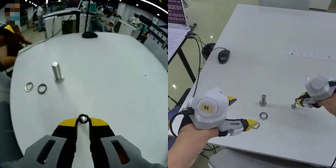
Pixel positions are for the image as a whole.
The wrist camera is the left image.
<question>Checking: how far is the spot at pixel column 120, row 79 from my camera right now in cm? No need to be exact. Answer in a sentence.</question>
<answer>As far as I can tell, the spot at pixel column 120, row 79 is 25 centimetres from the camera.</answer>
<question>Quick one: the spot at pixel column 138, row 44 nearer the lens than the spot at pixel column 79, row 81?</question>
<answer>nope</answer>
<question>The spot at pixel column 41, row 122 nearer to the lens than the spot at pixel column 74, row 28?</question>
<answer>yep</answer>
